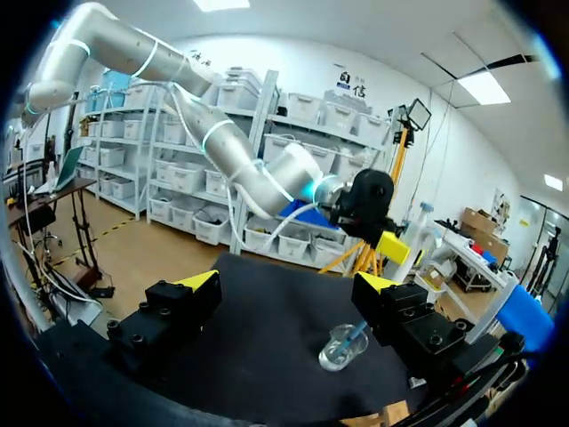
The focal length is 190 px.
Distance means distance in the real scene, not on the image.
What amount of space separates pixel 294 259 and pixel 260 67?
87.40 inches

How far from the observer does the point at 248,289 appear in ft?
1.380

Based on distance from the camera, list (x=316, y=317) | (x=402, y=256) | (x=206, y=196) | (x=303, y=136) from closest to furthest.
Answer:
(x=402, y=256)
(x=316, y=317)
(x=206, y=196)
(x=303, y=136)

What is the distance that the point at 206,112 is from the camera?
38.4 cm

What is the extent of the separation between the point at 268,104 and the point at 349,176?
93.7 centimetres

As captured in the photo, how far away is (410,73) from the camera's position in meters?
1.577

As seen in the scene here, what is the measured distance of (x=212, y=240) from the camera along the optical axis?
5.473ft

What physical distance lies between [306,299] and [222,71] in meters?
2.508

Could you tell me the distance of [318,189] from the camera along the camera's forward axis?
40.1 cm

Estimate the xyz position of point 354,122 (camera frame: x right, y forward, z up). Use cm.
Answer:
(60.0, 151.1, 78.1)

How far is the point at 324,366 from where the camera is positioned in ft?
0.801

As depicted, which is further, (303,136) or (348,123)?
(303,136)

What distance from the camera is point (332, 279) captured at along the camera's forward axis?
53.5 cm

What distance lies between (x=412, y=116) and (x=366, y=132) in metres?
0.453

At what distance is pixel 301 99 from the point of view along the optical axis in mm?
1385

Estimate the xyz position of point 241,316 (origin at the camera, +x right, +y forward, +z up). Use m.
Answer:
(-0.098, 0.334, -0.224)

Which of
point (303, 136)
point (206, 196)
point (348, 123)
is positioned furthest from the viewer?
point (303, 136)

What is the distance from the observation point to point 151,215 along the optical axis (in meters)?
1.767

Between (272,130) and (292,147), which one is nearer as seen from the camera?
(292,147)

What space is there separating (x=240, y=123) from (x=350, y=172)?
1.253m

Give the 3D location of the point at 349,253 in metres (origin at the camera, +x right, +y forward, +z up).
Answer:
(0.553, 1.594, -0.405)

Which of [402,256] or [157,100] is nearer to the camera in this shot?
[402,256]

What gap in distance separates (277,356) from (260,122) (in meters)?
1.590
